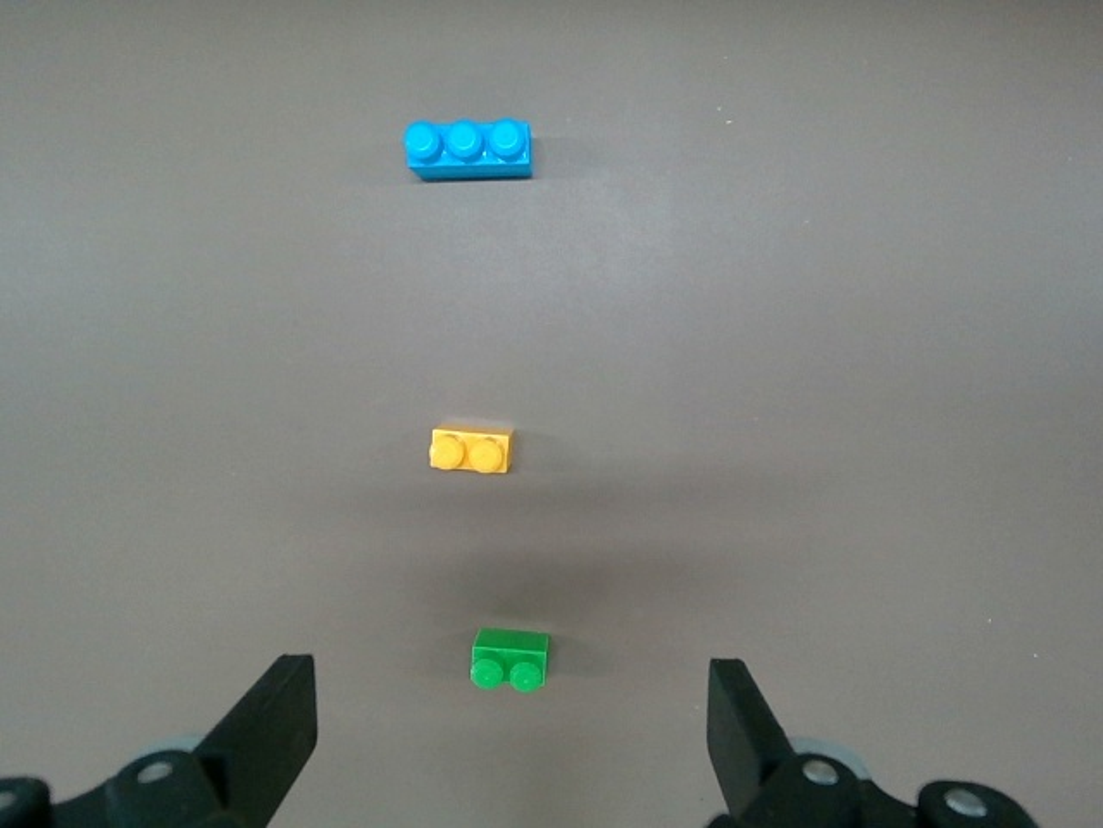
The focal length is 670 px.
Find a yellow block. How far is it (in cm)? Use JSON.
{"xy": [471, 451], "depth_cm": 52.8}
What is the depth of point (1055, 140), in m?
0.53
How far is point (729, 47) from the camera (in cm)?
52.6
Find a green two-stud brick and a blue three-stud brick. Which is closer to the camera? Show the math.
Green two-stud brick: pixel (512, 661), depth: about 55.9 cm
Blue three-stud brick: pixel (469, 149), depth: about 50.5 cm
Comparison: 50.5 < 55.9
Answer: blue three-stud brick
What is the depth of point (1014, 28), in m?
0.52
